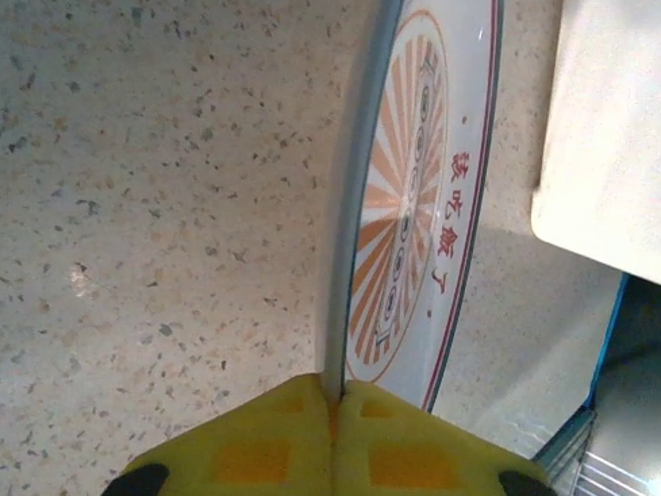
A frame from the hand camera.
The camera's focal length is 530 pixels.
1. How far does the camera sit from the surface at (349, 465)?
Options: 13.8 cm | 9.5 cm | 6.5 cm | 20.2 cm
6.5 cm
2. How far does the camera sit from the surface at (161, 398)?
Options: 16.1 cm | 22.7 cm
16.1 cm
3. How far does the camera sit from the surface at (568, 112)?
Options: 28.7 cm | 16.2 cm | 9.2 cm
28.7 cm
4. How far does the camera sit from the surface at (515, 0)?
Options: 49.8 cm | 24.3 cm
24.3 cm
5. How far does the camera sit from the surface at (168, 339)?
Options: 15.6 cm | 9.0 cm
15.6 cm
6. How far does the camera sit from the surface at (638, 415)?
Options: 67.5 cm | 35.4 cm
67.5 cm
